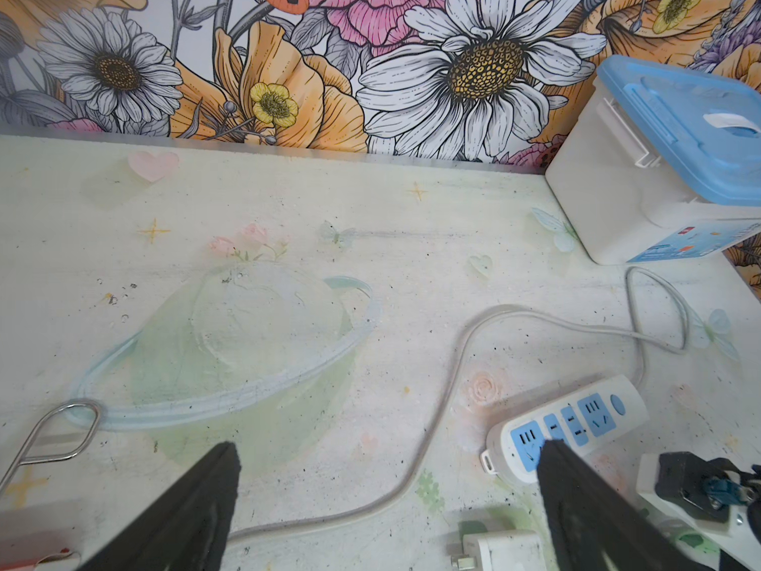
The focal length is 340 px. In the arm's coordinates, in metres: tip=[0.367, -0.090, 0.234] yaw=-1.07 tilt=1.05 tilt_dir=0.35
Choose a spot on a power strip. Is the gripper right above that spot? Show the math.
Power strip: pixel (603, 409)
Going straight down, the gripper lands at: (323, 488)
Gap right in the image ≈ 0.287 m
Gap up in the image ≈ 0.068 m
Image right, in the arm's axes = (cos(yaw), sin(yaw)) = (cos(-1.07), sin(-1.07)) = (0.480, -0.877)
Image up, in the arm's axes = (-sin(yaw), cos(yaw)) = (0.877, 0.480)
Move = gap right × image right + gap up × image up = 0.287 × (0.480, -0.877) + 0.068 × (0.877, 0.480) = (0.197, -0.219) m
New position = tip + move = (0.367, -0.090) + (0.197, -0.219) = (0.564, -0.309) m
Length of the move = √(0.197² + (-0.219)²) = 0.295 m
Lined up (within 0.02 m)? 0.295 ≥ 0.02, so no
